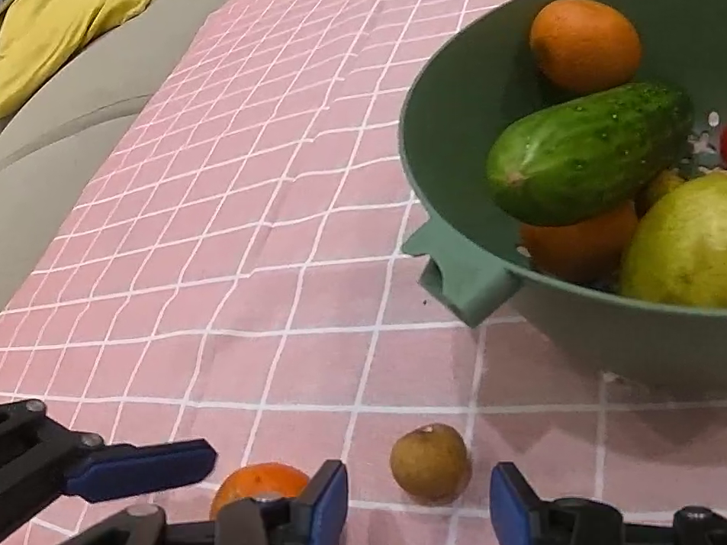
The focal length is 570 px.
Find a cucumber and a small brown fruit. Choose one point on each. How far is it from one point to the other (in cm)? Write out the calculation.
Cucumber: pixel (579, 157), depth ≈ 13.5 cm
Small brown fruit: pixel (430, 464), depth ≈ 17.8 cm
Difference across the image ≈ 9.3 cm
Depth difference = 17.8 - 13.5 = 4.3 cm
Straight-line distance = √(difference across the image² + depth difference²) = √(9.3² + 4.3²) = 10.2 cm
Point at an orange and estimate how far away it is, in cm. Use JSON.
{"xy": [583, 43], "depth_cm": 19.2}
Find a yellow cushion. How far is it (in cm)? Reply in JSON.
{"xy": [49, 23], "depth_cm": 92.9}
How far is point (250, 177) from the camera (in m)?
0.355
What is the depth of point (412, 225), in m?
0.270
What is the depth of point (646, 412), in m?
0.181
